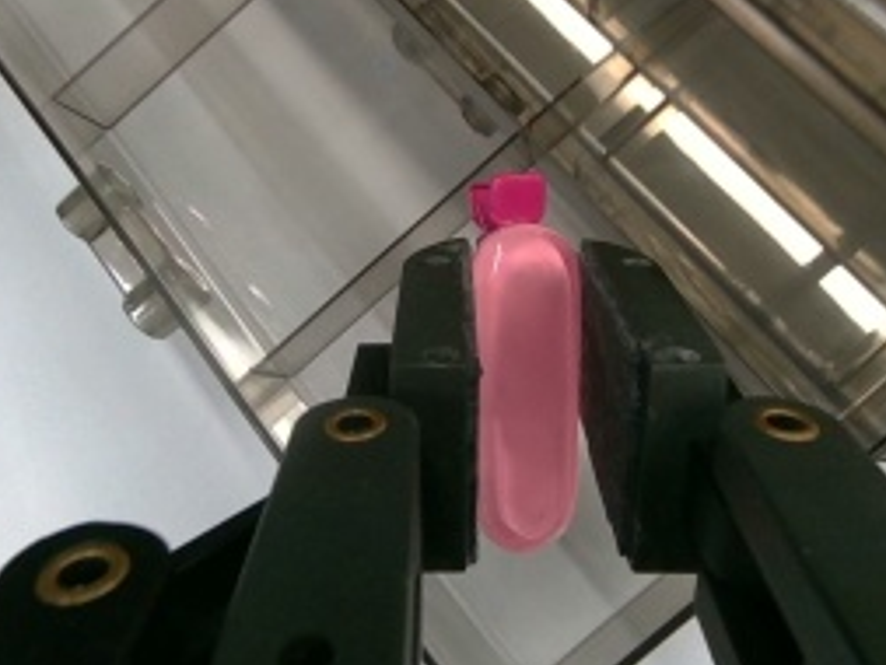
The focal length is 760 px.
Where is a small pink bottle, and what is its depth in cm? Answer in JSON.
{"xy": [523, 267], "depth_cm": 9.4}
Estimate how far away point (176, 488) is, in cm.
18.0
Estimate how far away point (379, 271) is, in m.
0.186
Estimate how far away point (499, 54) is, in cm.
19.4
